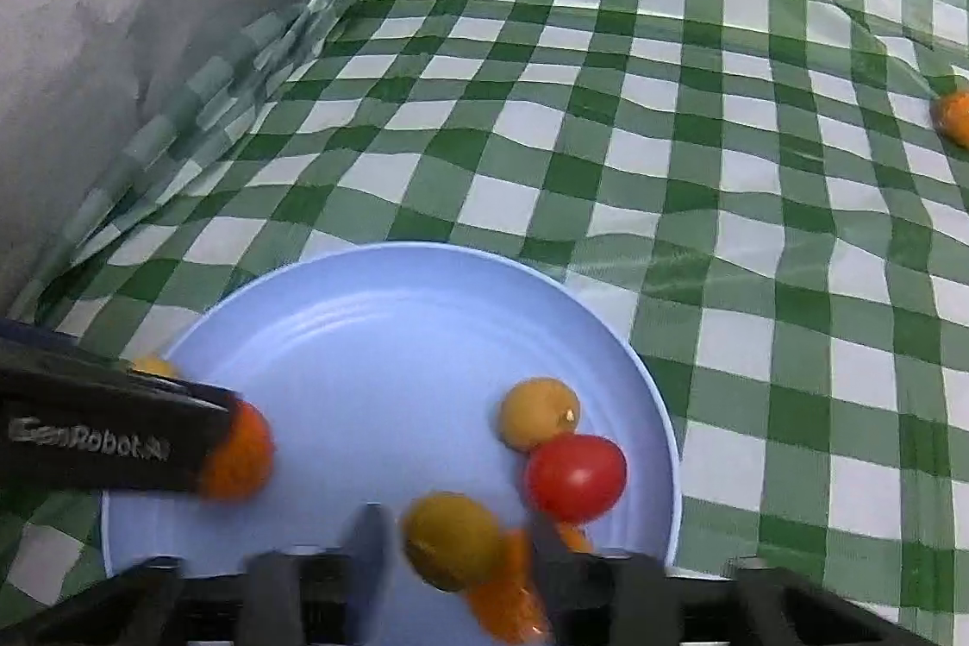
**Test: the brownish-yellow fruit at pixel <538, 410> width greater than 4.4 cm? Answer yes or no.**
no

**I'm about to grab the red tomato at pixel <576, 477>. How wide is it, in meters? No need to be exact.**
~0.03 m

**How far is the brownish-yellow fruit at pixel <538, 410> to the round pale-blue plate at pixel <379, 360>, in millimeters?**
~69 mm

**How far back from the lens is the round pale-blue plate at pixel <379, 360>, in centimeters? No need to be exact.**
~25 cm

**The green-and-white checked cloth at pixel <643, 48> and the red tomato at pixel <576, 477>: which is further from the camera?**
the green-and-white checked cloth

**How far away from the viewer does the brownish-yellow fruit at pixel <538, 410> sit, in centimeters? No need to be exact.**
~22 cm

